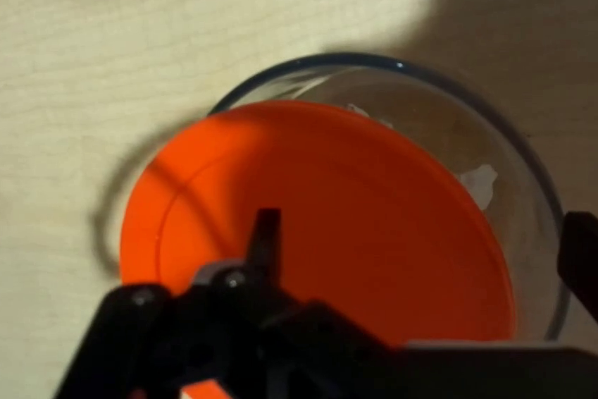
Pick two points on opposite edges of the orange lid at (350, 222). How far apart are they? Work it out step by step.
Real span ≈ 13.1 cm
Opposite edges: (142, 174), (503, 258)
Span in pixels = √((503 - 142)² + (258 - 174)²) = 371 px
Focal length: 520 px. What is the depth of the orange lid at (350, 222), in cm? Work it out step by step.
Depth = focal length × real span / span in pixels = 520 × 13.1 / 371 = 18.4 cm
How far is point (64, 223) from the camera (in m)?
0.34
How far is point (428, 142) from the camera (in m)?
0.24
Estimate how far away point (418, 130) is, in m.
0.24
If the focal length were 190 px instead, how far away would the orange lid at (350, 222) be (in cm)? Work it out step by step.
Depth = focal length × real span / span in pixels = 190 × 13.1 / 371 = 6.7 cm
